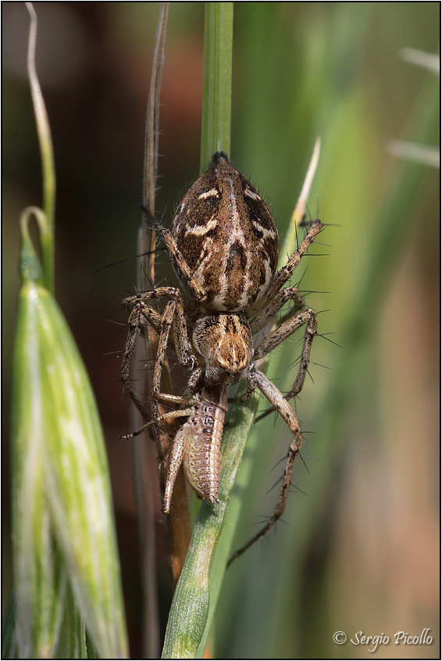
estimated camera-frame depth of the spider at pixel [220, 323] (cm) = 3
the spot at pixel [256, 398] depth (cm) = 3
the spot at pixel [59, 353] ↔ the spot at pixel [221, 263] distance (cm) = 1
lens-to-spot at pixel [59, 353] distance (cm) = 2
